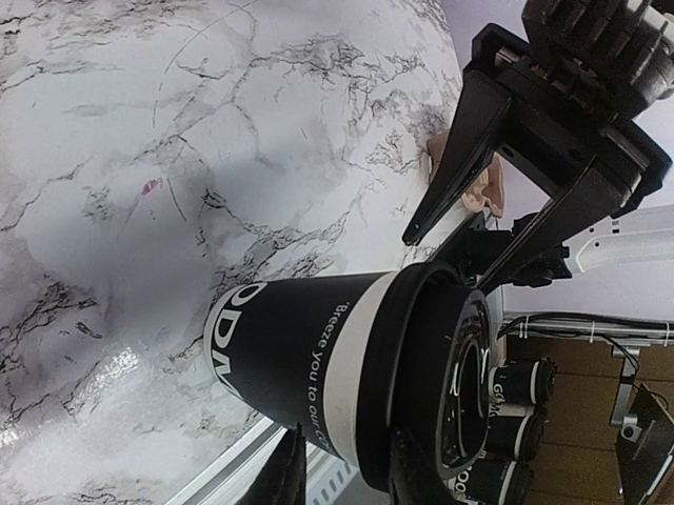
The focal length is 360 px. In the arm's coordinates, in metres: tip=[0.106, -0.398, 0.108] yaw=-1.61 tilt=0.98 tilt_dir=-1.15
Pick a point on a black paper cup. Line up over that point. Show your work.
Black paper cup: pixel (321, 352)
Going straight down, the gripper lands at: (347, 444)
Gap right in the picture ≈ 0.009 m, after correcting for the viewing angle (in raw pixels, the point is left of the landing spot)
Gap up in the picture ≈ 0.024 m
Picture right, in the arm's axes = (cos(yaw), sin(yaw)) = (cos(-1.61), sin(-1.61)) = (-0.039, -0.999)
Picture up, in the arm's axes = (-sin(yaw), cos(yaw)) = (0.999, -0.039)
Move = gap right × picture right + gap up × picture up = 0.009 × (-0.039, -0.999) + 0.024 × (0.999, -0.039) = (0.024, -0.010) m
Goal = tip + move = (0.106, -0.398) + (0.024, -0.010) = (0.130, -0.408) m
Distance to move = √(0.024² + (-0.010)²) = 0.026 m
Lined up before the move (within 0.02 m)? 0.026 ≥ 0.02, so no
